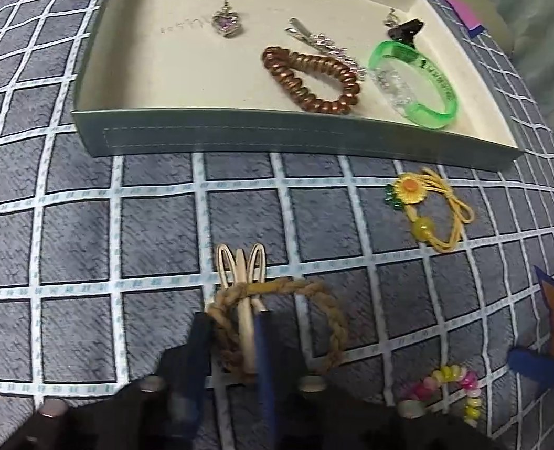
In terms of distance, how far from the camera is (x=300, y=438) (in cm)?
6.4

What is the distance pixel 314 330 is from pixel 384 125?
0.102 m

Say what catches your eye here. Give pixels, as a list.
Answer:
- coil hair tie (312,79)
- braided rope bracelet (276,326)
- green bangle (418,89)

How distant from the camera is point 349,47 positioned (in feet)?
0.702

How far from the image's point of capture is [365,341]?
14.0 cm

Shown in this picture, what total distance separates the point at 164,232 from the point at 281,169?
6.5cm

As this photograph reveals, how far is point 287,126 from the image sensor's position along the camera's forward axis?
14.1cm

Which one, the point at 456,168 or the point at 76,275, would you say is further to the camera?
the point at 456,168

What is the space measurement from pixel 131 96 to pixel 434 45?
28.5 cm

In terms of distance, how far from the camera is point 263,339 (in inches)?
4.05

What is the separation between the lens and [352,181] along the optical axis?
6.68 inches

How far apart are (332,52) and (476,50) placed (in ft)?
0.918

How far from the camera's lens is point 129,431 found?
5.5cm

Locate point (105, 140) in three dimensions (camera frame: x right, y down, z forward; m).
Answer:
(-0.076, -0.039, 0.127)

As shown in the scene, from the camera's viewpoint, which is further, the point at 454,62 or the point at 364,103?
the point at 454,62

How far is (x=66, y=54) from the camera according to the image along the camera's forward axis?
0.153m

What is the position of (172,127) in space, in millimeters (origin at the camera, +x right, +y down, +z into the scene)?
(-44, -42, 128)
